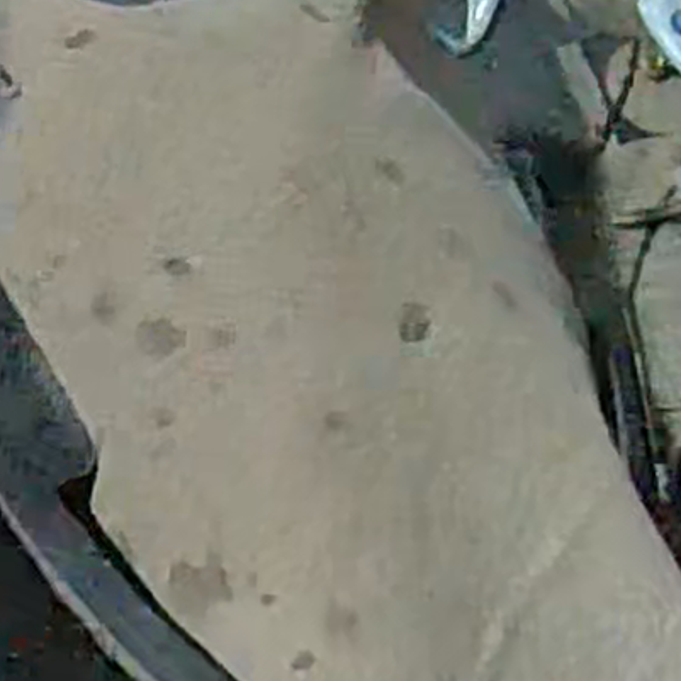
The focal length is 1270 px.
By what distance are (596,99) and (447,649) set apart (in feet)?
1.713

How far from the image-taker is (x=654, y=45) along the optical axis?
0.739 meters

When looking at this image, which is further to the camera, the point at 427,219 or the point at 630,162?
the point at 630,162

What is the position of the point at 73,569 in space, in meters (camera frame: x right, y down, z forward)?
(-0.056, 0.047, 0.270)

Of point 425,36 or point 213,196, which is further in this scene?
point 425,36

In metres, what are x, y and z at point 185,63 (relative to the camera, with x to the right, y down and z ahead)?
(-0.032, -0.058, 0.259)

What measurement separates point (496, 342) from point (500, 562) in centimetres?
4.6

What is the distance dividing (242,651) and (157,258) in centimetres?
8.2

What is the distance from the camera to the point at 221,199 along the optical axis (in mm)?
258

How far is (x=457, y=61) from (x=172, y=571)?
501 millimetres

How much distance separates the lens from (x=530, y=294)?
0.301m

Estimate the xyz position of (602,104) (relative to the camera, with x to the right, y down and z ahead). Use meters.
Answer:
(0.150, -0.136, 0.736)

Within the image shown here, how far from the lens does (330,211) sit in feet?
0.866

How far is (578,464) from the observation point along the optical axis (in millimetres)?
289

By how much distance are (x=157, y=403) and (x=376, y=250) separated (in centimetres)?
5.7

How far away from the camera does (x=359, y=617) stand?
0.851ft

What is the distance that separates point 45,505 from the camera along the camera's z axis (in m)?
0.274

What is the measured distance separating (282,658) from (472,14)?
21.07 inches

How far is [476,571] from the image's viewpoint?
275 millimetres

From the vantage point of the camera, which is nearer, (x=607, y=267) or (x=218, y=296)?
(x=218, y=296)

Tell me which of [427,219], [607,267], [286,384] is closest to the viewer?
[286,384]

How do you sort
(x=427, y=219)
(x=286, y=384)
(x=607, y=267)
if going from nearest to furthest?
(x=286, y=384) → (x=427, y=219) → (x=607, y=267)

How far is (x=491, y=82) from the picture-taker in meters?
0.725
